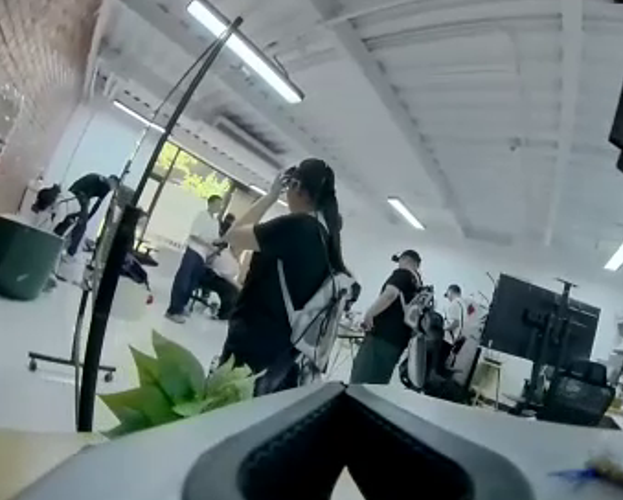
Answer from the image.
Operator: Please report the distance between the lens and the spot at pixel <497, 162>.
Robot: 2.47 m.
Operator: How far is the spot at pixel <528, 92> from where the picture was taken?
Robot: 1.49 m.
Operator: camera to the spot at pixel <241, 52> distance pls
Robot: 1.93 m.
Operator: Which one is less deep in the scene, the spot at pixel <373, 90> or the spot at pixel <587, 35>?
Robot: The spot at pixel <587, 35>.
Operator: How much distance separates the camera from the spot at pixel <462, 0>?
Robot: 1.15 m.
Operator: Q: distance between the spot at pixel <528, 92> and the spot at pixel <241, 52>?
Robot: 2.24 m.
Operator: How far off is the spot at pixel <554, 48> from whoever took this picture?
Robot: 1.06 m.
